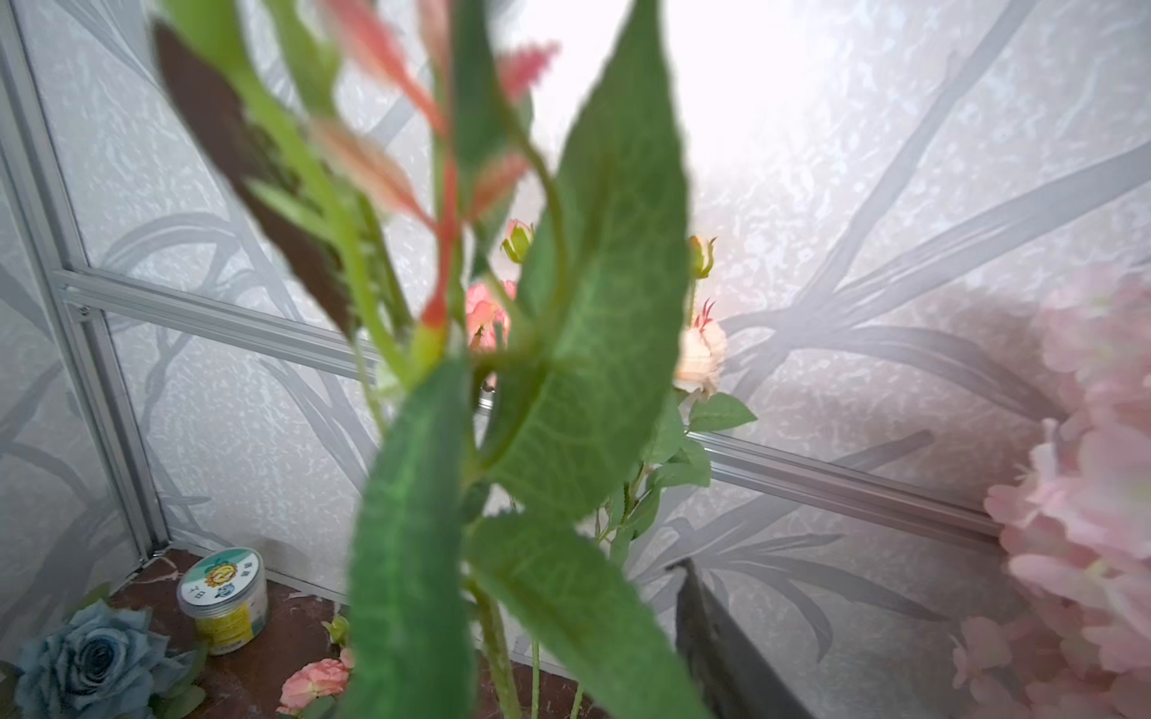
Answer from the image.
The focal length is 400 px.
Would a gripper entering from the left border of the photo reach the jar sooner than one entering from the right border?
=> Yes
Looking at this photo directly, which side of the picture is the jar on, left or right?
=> Left
